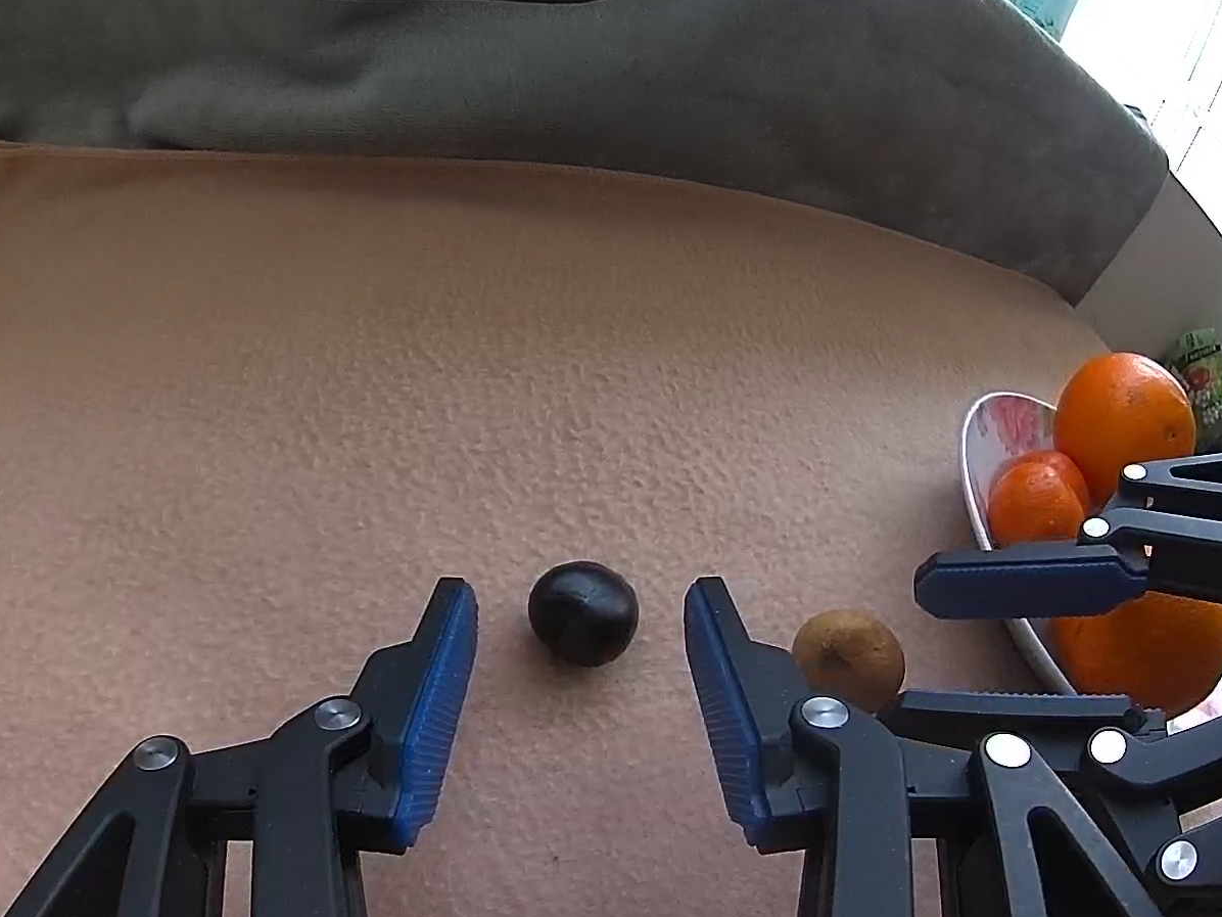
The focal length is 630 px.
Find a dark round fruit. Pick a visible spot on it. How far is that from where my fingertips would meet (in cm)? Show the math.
Where the fingertips would meet: at (581, 596), depth ~ 13.1 cm
Dark round fruit: at (581, 612), depth ~ 12.9 cm
Forward = object depth - fingertip depth = 12.9 - 13.1 = -0.2 cm
Right of the fingertips ~ 0.0 cm
Down from the fingertips ~ 0.3 cm
Total distance = sqrt(forward**2 + right**2 + down**2) = sqrt((-0.2)**2 + 0.0**2 + 0.3**2) = 0.4 cm
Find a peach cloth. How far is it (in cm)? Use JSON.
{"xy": [186, 418], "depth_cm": 14.8}
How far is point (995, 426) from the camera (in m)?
0.213
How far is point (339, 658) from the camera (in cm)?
12.2
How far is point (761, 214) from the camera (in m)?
0.303
